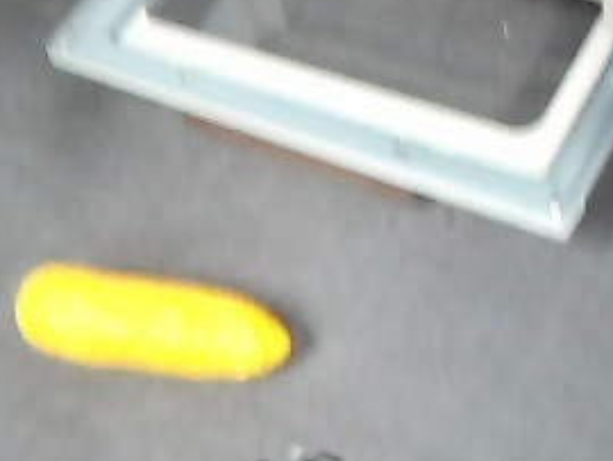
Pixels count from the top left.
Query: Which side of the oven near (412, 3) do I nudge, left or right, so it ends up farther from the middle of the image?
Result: left
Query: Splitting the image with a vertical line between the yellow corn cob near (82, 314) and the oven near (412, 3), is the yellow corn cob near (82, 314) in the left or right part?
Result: left
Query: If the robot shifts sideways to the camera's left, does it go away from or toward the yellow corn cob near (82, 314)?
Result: toward
